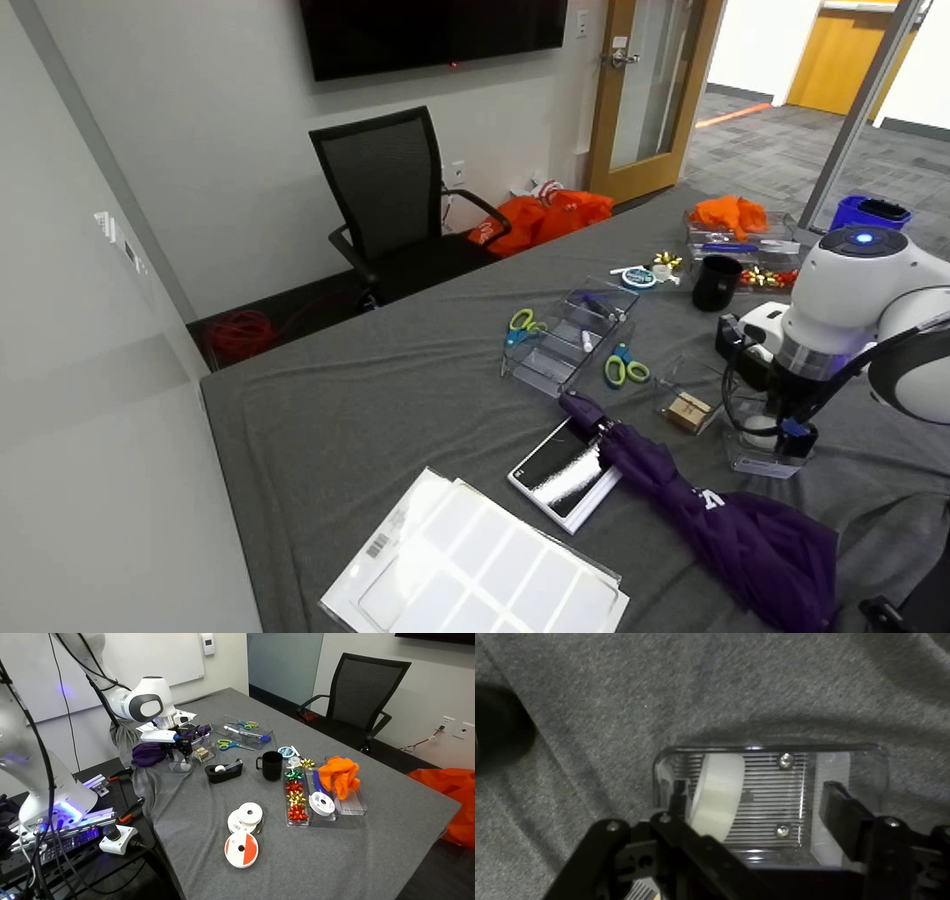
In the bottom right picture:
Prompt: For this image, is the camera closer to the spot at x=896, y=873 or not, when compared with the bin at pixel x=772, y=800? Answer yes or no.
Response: Yes.

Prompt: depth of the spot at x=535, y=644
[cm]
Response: 19.5cm.

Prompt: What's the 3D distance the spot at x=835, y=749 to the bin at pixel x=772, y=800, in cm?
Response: 5.1cm.

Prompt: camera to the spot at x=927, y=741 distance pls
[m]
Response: 0.195m.

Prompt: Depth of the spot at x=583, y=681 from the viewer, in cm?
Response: 20.0cm.

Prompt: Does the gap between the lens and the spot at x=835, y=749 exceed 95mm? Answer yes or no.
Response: Yes.

